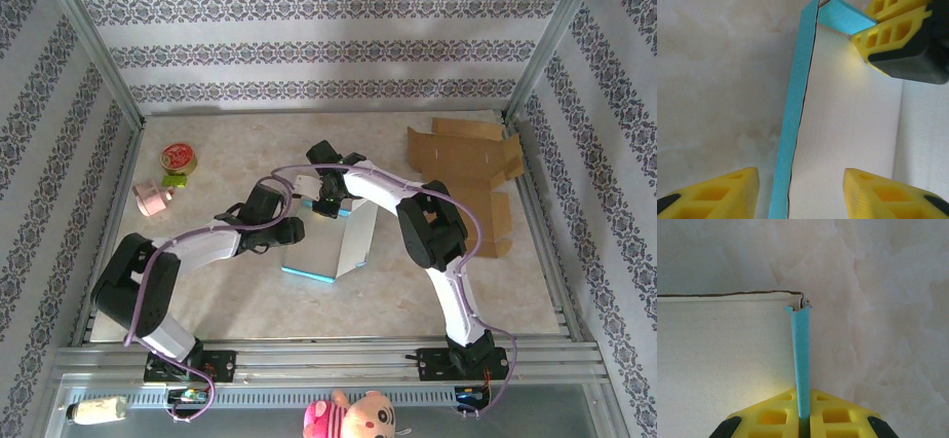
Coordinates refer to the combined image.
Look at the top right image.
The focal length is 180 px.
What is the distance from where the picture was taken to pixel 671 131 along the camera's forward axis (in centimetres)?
10.3

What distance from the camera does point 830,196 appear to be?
0.148 meters

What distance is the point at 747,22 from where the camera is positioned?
121mm

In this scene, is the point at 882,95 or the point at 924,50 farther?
the point at 882,95

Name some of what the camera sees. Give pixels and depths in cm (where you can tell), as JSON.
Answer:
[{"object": "white panel", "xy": [848, 118], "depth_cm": 15.6}, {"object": "blue side wall", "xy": [794, 114]}]

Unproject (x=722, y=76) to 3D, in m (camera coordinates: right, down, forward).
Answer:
(-0.050, -0.022, 0.115)

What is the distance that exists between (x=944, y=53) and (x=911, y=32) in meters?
0.020

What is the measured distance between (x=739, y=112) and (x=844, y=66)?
3.75 inches

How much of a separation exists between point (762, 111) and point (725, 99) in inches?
1.00

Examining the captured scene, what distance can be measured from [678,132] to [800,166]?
0.084 meters

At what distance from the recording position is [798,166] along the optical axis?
13.7cm

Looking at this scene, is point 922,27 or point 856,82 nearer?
point 922,27

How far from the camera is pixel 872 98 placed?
168mm

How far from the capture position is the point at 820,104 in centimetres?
14.5

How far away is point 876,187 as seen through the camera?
70 mm

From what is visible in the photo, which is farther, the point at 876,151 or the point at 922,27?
the point at 876,151

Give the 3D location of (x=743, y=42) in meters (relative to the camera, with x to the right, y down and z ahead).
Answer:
(-0.038, -0.046, 0.120)

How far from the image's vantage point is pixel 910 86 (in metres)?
0.190
